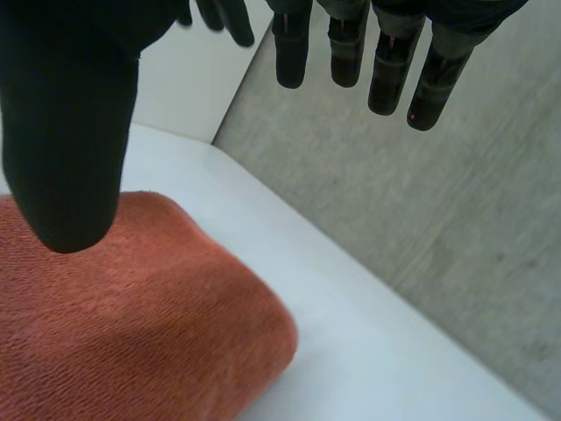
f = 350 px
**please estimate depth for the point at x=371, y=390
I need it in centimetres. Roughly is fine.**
33cm

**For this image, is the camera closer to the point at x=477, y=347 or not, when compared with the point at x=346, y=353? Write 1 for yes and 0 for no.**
0

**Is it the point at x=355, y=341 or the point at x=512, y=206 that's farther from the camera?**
The point at x=512, y=206

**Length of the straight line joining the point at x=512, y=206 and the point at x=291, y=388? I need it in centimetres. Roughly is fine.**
45cm

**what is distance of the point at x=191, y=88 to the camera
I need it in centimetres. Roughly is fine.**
77cm

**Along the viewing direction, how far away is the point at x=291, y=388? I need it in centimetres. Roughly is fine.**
28cm

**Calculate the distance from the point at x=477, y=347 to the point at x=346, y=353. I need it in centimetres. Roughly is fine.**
30cm

